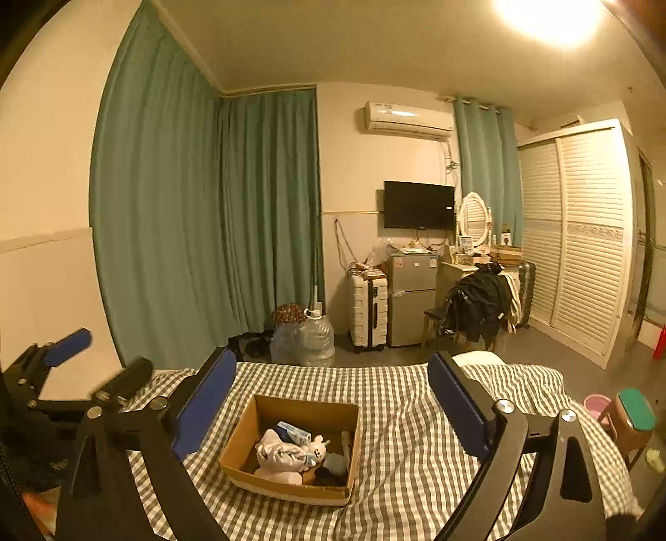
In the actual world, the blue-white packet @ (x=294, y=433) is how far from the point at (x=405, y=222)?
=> 211 centimeters.
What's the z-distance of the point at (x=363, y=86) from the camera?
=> 200 centimeters.
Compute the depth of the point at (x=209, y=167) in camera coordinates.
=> 186 centimeters.
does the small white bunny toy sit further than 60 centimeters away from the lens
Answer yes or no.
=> No.
